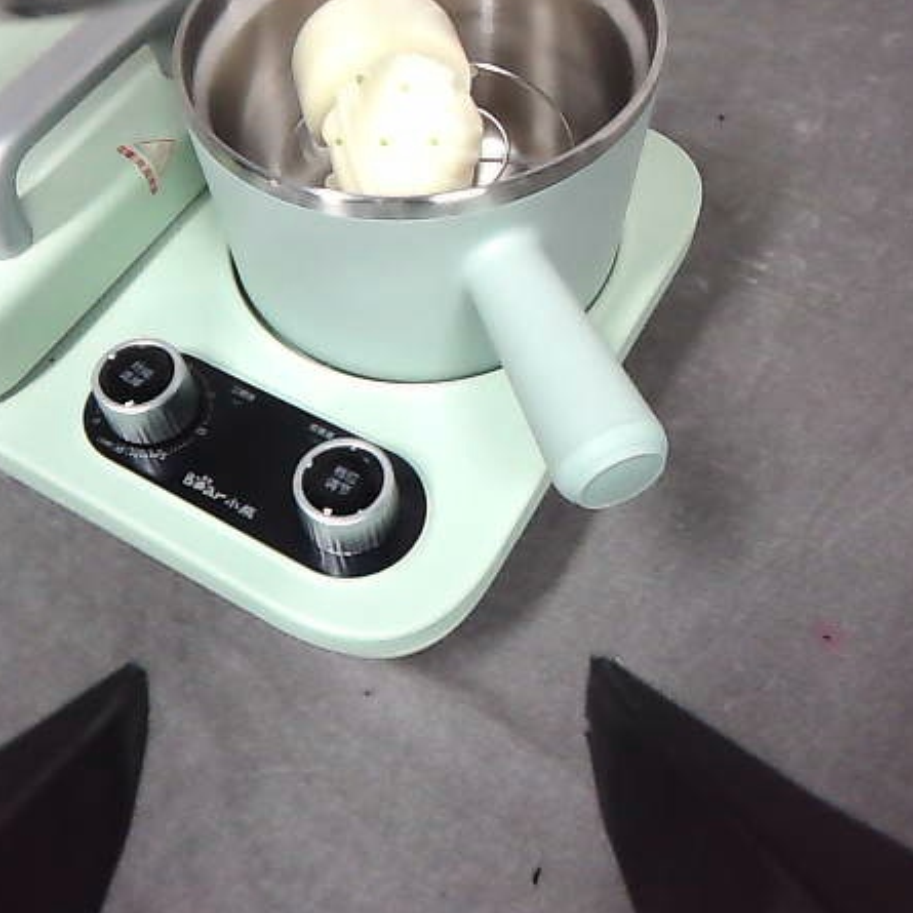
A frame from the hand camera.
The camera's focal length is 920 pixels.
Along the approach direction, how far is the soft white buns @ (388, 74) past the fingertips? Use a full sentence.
Along the gripper's pointing direction, the soft white buns @ (388, 74) lies ahead of the fingertips by 22.6 cm.
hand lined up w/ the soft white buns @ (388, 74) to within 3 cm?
no
